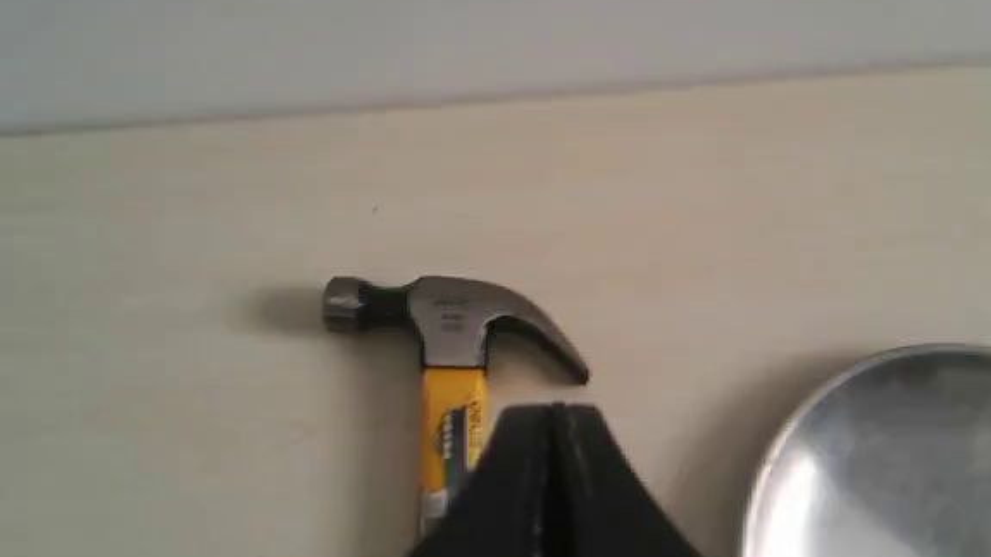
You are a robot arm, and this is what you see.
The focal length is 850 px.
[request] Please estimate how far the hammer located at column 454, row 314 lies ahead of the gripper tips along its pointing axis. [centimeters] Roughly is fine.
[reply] 19 centimeters
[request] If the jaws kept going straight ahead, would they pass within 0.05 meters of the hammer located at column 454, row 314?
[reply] no
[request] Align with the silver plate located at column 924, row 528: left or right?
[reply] right
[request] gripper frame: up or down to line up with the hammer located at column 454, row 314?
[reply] down
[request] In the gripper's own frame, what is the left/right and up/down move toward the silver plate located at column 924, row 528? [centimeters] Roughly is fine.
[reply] right by 14 centimeters, then down by 14 centimeters
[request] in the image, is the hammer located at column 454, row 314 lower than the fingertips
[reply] no
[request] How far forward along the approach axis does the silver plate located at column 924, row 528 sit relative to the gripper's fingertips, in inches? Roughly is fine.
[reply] 6 inches
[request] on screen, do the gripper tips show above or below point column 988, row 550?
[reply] above
